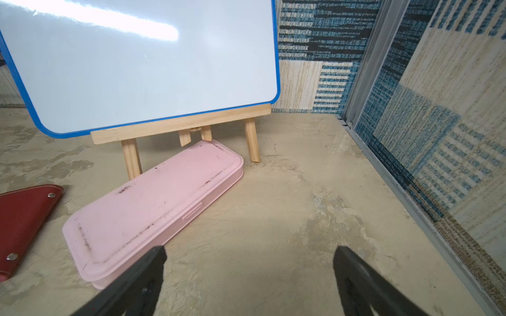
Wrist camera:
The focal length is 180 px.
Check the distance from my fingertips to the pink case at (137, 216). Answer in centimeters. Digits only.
15.4

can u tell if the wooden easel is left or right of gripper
left

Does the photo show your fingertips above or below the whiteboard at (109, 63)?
below

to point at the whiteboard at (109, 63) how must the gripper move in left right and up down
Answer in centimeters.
left by 16.0, up by 8.6

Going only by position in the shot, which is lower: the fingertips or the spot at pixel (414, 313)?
the spot at pixel (414, 313)

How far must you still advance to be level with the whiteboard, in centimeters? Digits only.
15.9

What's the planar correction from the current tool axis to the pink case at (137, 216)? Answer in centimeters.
left by 12.2, down by 5.1

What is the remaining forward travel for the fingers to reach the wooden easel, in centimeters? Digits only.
16.4

